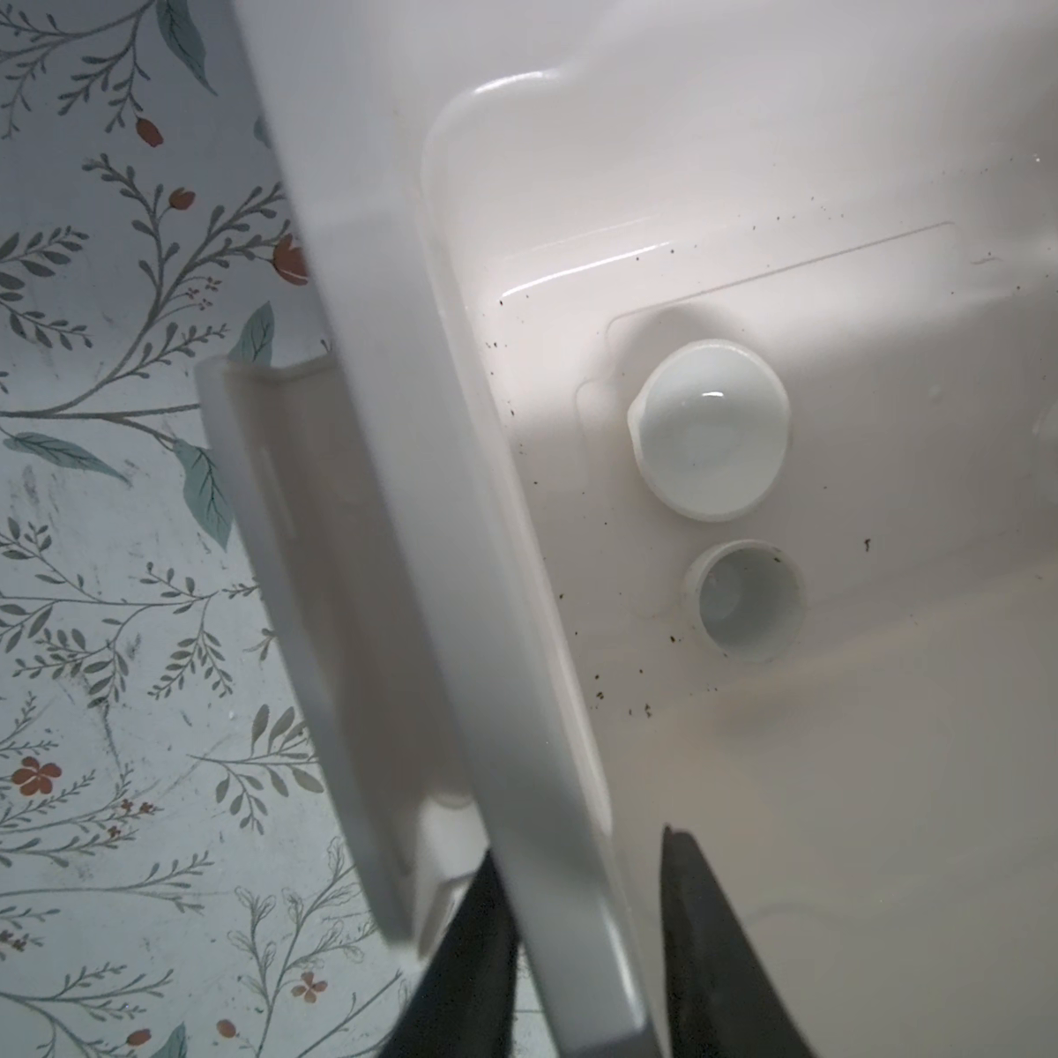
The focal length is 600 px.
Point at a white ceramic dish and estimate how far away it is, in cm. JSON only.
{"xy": [709, 409], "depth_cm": 23.8}
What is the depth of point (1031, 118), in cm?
25.2
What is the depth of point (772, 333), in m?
0.25
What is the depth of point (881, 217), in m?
0.26
